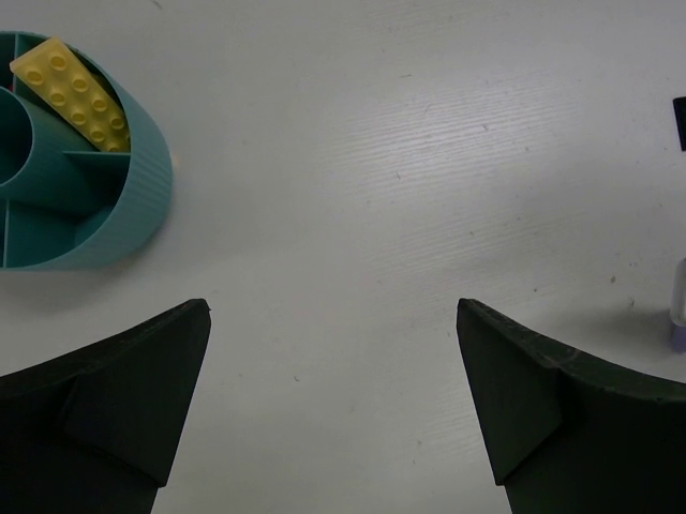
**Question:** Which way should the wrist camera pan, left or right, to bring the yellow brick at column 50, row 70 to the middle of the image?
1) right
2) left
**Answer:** 2

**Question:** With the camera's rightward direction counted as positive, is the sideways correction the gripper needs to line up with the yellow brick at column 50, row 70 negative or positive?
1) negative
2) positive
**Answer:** 1

